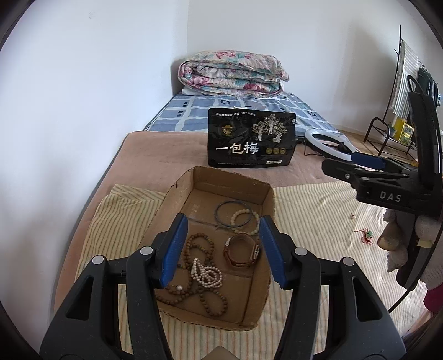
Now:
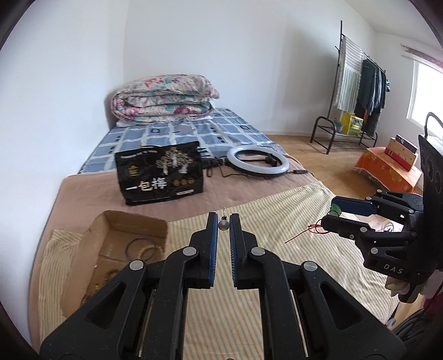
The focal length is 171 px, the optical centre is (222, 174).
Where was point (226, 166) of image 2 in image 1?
[306, 146]
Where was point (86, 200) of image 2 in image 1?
[158, 157]
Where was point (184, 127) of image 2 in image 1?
[255, 103]
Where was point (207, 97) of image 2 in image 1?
[278, 77]
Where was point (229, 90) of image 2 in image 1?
[293, 75]
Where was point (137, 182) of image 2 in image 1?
[228, 142]
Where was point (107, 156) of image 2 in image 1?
[175, 119]
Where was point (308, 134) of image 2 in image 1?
[363, 133]
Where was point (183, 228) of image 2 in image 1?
[276, 197]
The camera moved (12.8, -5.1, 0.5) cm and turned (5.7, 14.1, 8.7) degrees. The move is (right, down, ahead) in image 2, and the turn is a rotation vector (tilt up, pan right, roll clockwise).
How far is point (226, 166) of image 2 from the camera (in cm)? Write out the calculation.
Same point in image 1: (306, 146)
Lens distortion: too large to triangulate
Estimated depth ≈ 64.2 cm
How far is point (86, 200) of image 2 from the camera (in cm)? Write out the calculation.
Same point in image 1: (158, 157)
Lens distortion: too large to triangulate
Estimated depth ≈ 40.2 cm
